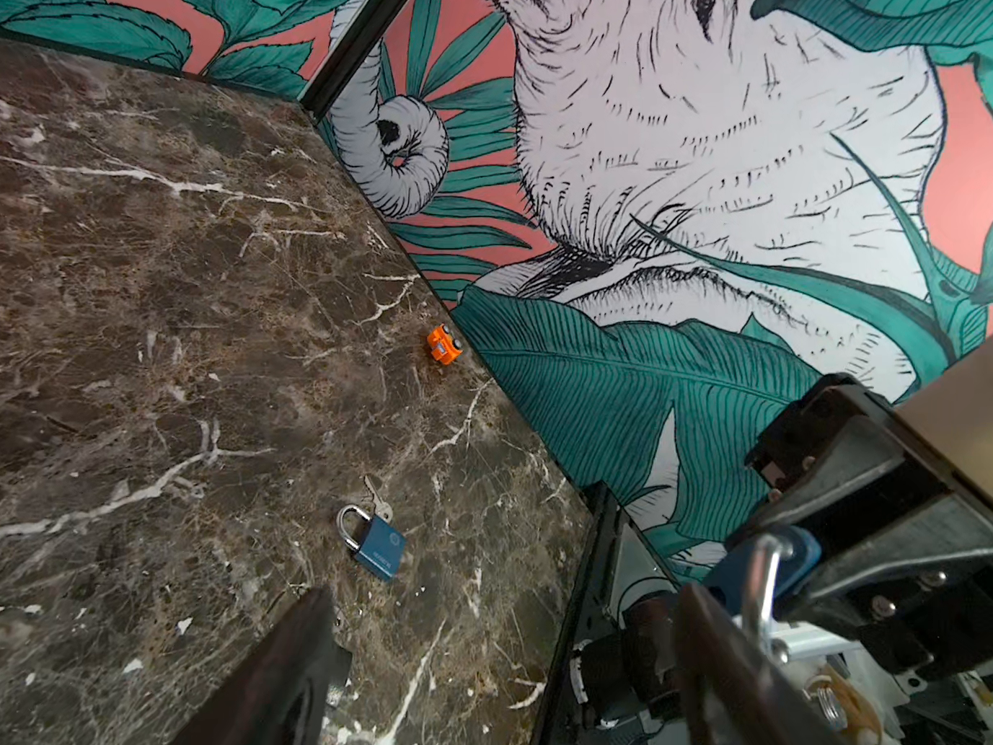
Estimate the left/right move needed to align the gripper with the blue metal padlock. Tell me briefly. Looks like 3.6 in left.
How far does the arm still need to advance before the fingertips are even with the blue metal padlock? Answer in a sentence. I'd say 8.4 in.
